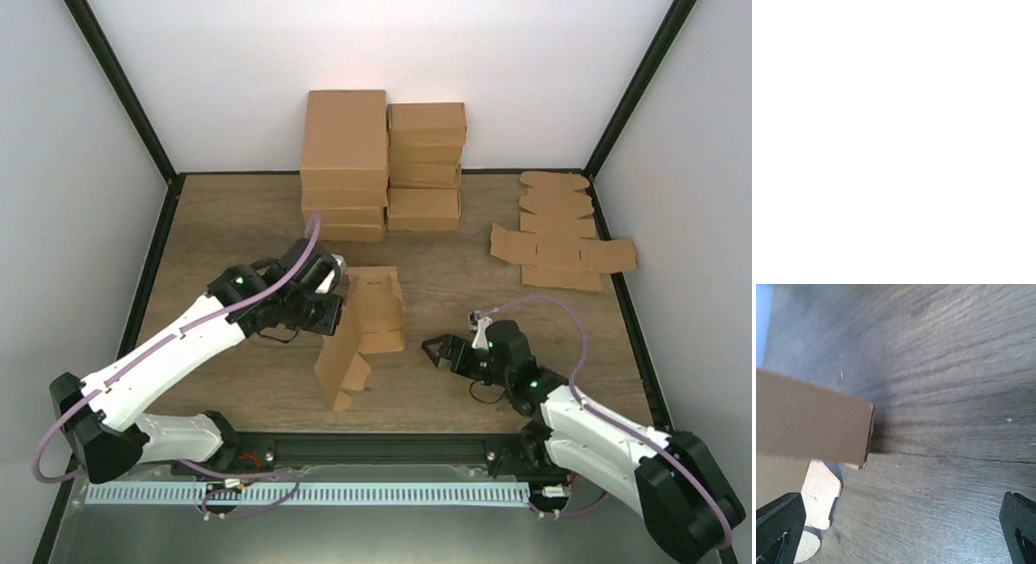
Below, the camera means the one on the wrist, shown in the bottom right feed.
How far are the spot at pixel column 882, row 420 and the box panel seen at column 790, row 421 from each other in cm? Tell me briefly.
Answer: About 8.3 cm apart.
Estimate the distance between the camera and the box panel seen at column 790, row 421. [cm] Tell me briefly.
Answer: It's roughly 13.6 cm from the lens.
The spot at pixel column 909, row 452 is how far from the spot at pixel column 892, row 455 in cm? Tell me briefly.
Answer: The distance is about 1.9 cm.
farther from camera: the spot at pixel column 882, row 420 than the spot at pixel column 811, row 528?
Answer: no
Which is more close to camera, the spot at pixel column 859, row 317 or the spot at pixel column 892, row 455? Tell me briefly.
Answer: The spot at pixel column 892, row 455 is in front.
